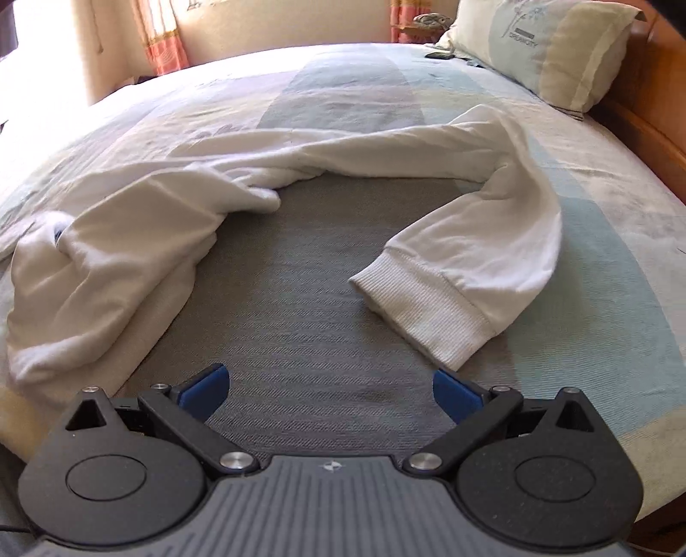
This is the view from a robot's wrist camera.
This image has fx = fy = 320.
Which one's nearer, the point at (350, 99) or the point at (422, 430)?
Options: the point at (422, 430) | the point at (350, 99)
the point at (422, 430)
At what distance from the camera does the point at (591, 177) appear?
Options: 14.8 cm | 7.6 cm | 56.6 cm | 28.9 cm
28.9 cm
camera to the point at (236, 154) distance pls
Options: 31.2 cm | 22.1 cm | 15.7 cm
31.2 cm
